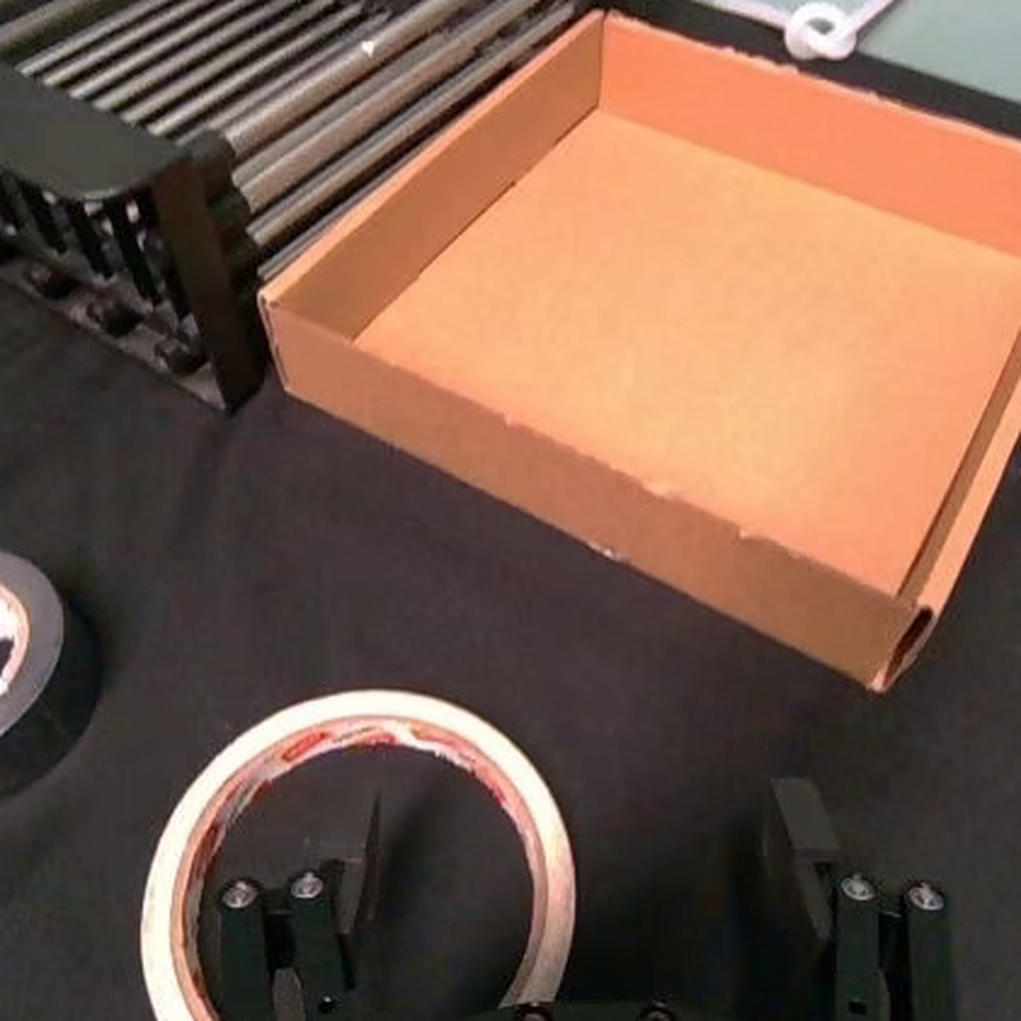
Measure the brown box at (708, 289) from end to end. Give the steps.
Real size ≈ 20.0 cm
Endpoints: (427, 149), (1013, 442)
Apparent size = √((1013 - 427)² + (442 - 149)²) = 655 px
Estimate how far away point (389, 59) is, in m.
0.294
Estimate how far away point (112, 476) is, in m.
0.281
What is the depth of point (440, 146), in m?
0.314
